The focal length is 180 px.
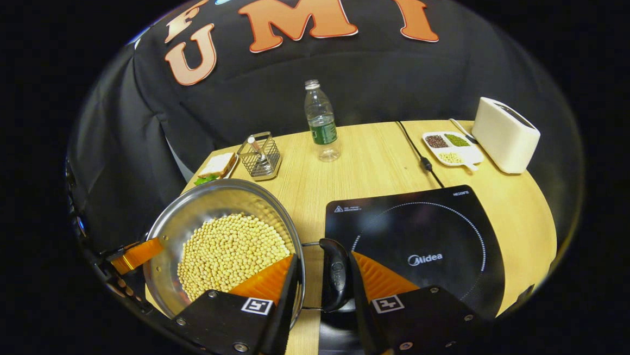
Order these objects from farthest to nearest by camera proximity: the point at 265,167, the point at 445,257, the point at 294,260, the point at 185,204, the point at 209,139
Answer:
the point at 209,139 > the point at 265,167 > the point at 185,204 > the point at 445,257 > the point at 294,260

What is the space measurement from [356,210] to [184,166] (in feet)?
2.74

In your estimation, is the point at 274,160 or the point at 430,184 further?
the point at 274,160

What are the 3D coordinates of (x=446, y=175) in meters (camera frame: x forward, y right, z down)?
(0.312, 0.297, -0.006)

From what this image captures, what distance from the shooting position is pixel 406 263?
17.3 centimetres

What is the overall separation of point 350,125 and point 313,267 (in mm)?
544

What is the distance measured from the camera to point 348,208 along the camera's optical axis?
271mm

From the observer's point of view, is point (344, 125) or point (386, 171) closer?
point (386, 171)

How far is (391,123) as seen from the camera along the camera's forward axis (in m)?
0.54

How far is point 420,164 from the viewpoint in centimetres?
36.2

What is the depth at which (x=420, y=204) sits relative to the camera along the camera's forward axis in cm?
23.5

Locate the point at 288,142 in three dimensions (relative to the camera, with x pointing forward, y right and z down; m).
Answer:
(0.598, -0.095, -0.138)

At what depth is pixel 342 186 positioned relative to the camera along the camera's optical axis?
378 millimetres

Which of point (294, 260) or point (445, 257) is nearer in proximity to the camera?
point (294, 260)

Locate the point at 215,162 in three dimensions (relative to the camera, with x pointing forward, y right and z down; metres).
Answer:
(0.517, -0.335, -0.056)

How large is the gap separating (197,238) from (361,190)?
1.064 feet

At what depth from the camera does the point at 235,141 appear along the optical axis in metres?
0.71

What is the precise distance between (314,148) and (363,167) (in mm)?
181

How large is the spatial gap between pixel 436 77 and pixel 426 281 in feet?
2.28

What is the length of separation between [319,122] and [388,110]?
0.36 meters

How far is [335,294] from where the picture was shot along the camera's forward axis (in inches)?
3.61

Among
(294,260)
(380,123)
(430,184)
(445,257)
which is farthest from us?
(380,123)

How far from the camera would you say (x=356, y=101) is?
0.56 metres
